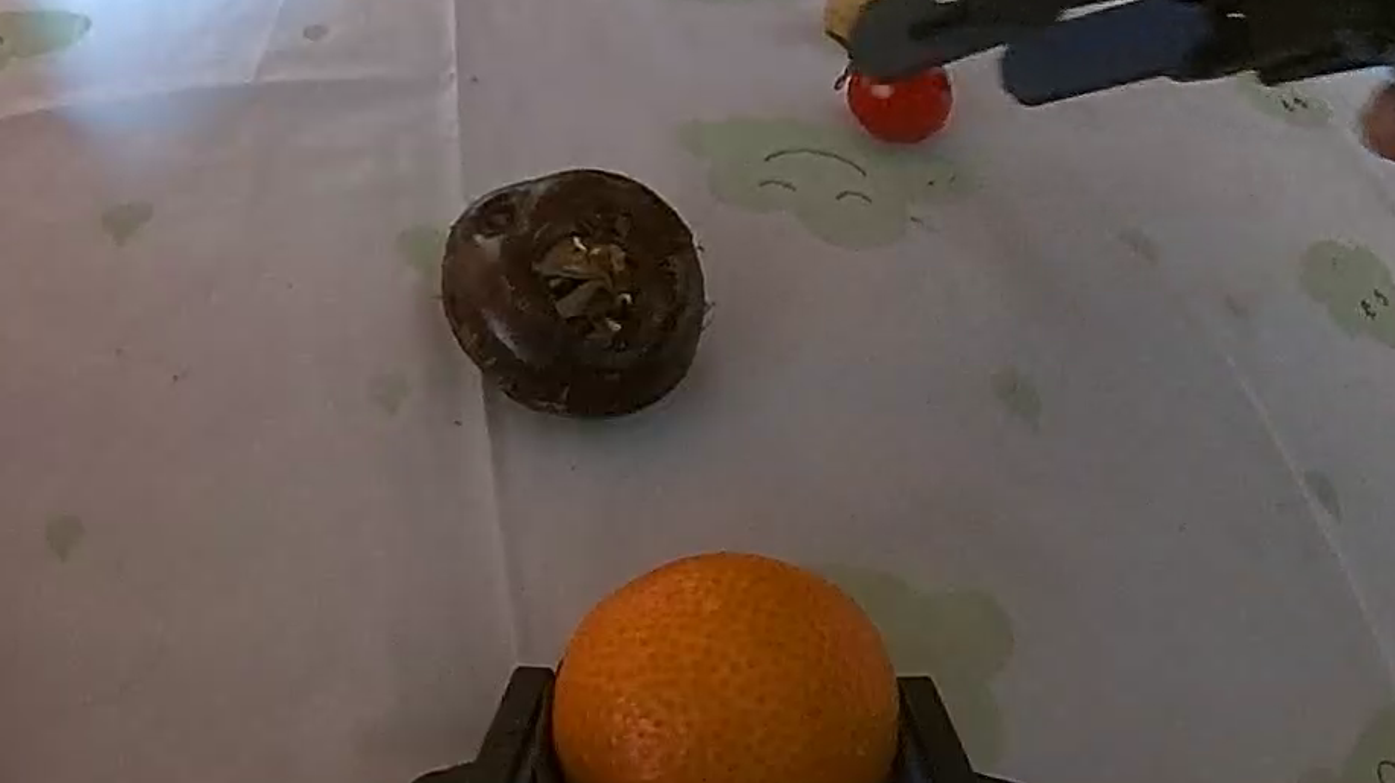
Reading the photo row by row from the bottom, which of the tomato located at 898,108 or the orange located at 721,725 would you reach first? The orange.
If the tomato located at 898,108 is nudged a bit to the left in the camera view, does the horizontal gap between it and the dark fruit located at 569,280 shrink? Yes.
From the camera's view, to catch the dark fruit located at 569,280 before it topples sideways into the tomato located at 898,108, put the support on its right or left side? Right.
